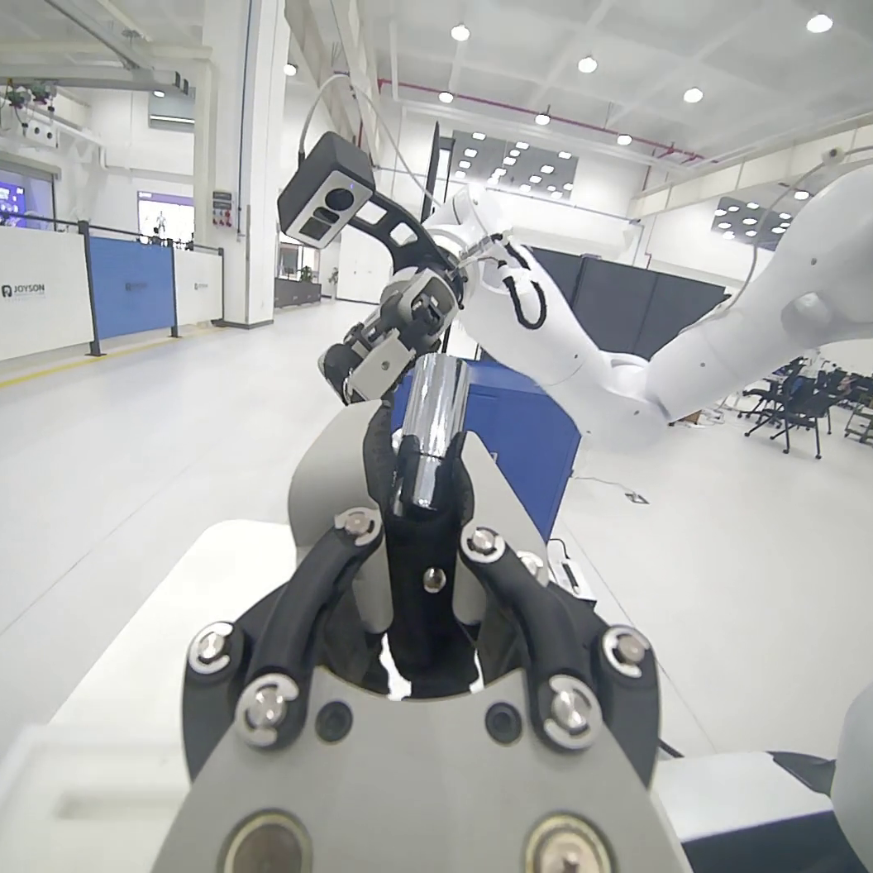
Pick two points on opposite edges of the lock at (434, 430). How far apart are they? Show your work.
True span ≈ 1.5 cm
Opposite edges: (403, 423), (454, 435)
Apparent span = √((454 - 403)² + (435 - 423)²) = 52 px
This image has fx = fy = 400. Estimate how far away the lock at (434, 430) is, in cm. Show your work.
Distance from the camera = focal length · true span / apparent span = 400 · 1.5 / 52 = 11.5 cm
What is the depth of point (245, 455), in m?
2.254
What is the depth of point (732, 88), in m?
4.272
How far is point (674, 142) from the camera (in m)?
5.722
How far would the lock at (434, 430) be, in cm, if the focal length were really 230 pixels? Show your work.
Distance from the camera = focal length · true span / apparent span = 230 · 1.5 / 52 = 6.6 cm
